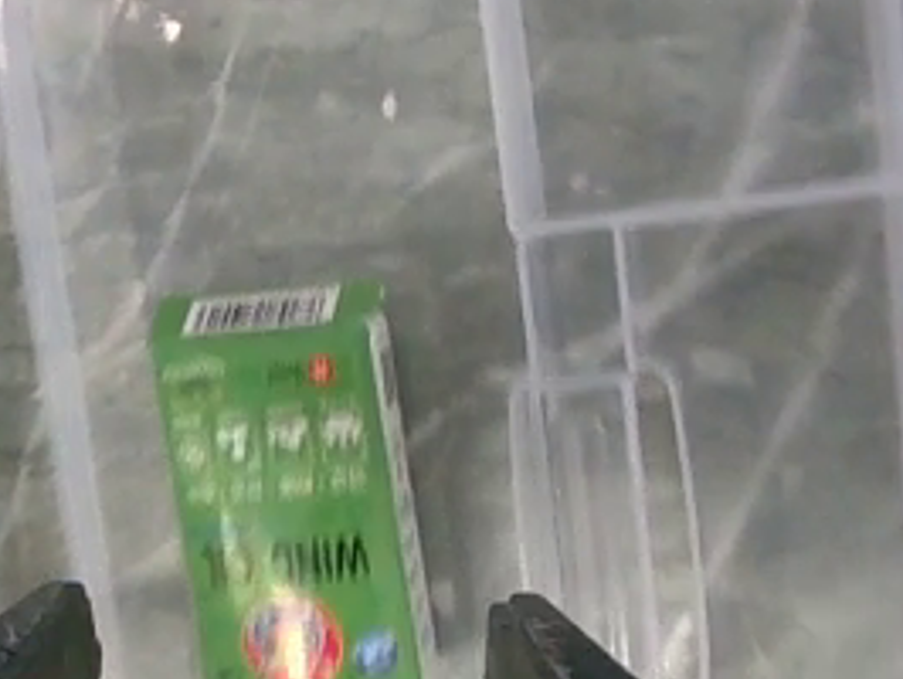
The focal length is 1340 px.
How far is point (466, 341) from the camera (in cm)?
20.2
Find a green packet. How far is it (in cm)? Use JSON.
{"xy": [273, 378], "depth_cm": 18.6}
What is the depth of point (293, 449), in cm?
18.7
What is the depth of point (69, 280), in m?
0.22
